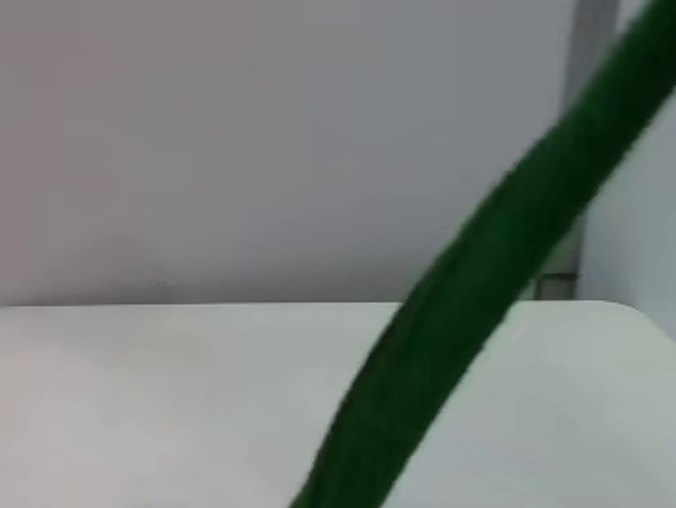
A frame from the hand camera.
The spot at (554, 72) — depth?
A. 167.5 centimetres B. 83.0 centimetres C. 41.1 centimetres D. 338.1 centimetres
B
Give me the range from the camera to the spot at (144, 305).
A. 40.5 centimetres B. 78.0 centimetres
B
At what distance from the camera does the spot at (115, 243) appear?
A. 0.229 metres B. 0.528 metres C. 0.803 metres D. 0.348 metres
C
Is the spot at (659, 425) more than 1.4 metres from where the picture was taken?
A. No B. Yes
A
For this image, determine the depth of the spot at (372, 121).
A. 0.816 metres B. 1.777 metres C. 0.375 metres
A
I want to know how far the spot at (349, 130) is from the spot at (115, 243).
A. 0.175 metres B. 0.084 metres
A
